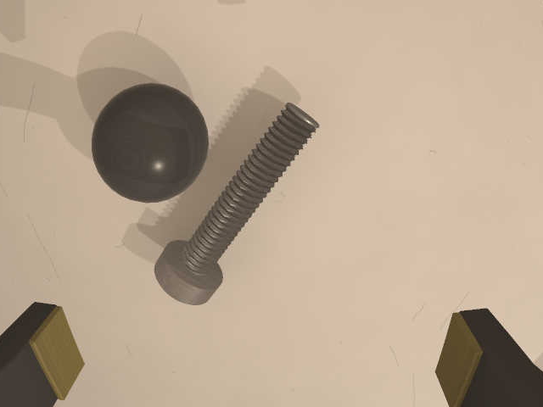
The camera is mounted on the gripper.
(1) For the log: distance between the ball @ x=149, y=142 and the bolt @ x=232, y=211 in mm? Number only.
Solution: 58
(2) What is the distance between the camera and pixel x=446, y=159 in mm? Number only.
Solution: 196
(3) Roughly how much farther back than the ball @ x=149, y=142 is the bolt @ x=232, y=211 in mm? Number only.
Solution: 41
(4) Tell me the depth offset from pixel x=102, y=170 to pixel x=277, y=373. Use mm. Number only.
Solution: 116
(5) Would you say pixel x=64, y=292 or pixel x=373, y=155 is farther from the camera?
Solution: pixel x=64, y=292
(6) How much is the distance from pixel x=64, y=292 to pixel x=201, y=123 in mm? Number only.
Solution: 181
(7) If you measured straight from pixel x=446, y=159 to pixel x=300, y=79 with a ruler, what would you get in mm? Number only.
Solution: 95
(8) Say the depth of pixel x=300, y=79. Use mm. Number only.
Solution: 183
